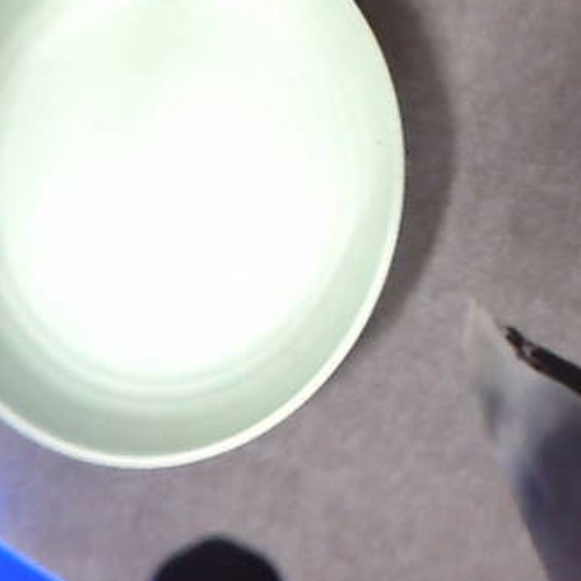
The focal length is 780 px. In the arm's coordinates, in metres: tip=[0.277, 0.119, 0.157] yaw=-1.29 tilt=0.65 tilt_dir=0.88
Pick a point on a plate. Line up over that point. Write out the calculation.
Plate: at (152, 189)
Going straight down, the gripper lands at: (352, 326)
Offset right in the picture ≈ -0.081 m
Offset up in the picture ≈ 0.049 m
Picture right, in the arm's axes = (cos(yaw), sin(yaw)) = (cos(-1.29), sin(-1.29)) = (0.277, -0.961)
Picture up, in the arm's axes = (-sin(yaw), cos(yaw)) = (0.961, 0.277)
Move = offset right × picture right + offset up × picture up = -0.081 × (0.277, -0.961) + 0.049 × (0.961, 0.277) = (0.025, 0.091) m
Target = tip + move = (0.277, 0.119) + (0.025, 0.091) = (0.302, 0.210) m
Length of the move = √(0.025² + 0.091²) = 0.094 m
Lined up before moving (within 0.02 m)? 0.094 ≥ 0.02, so no
